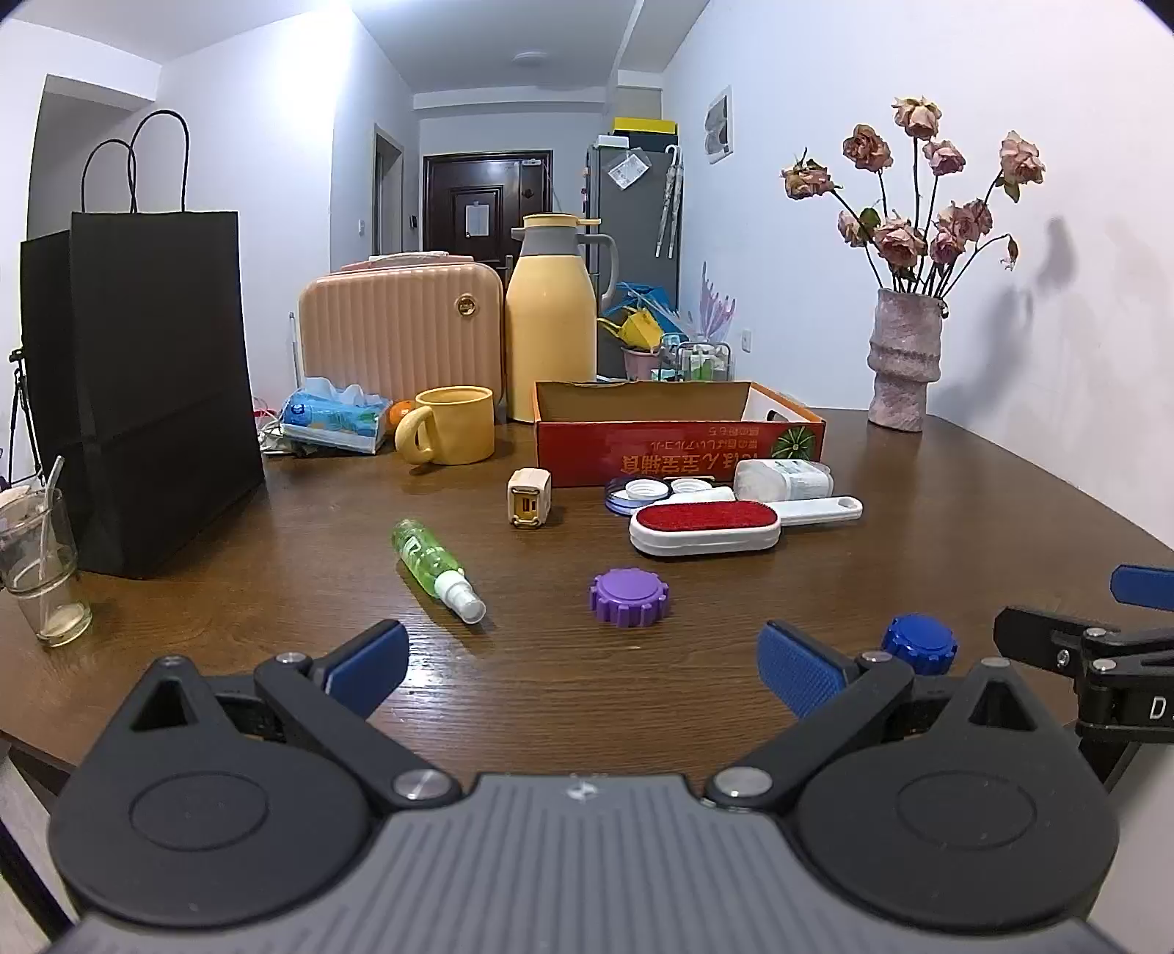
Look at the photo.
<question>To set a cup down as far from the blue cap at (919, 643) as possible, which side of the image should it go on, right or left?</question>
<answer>left</answer>
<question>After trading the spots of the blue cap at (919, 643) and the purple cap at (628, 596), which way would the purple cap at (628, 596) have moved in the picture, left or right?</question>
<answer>right</answer>
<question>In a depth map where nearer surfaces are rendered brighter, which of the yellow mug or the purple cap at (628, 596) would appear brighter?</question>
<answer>the purple cap</answer>
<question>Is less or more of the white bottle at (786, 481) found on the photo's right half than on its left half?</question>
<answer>more</answer>
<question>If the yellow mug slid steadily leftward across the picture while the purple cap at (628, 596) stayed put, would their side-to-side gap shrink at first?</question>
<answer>no</answer>
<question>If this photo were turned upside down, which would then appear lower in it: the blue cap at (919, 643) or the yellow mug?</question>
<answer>the yellow mug</answer>
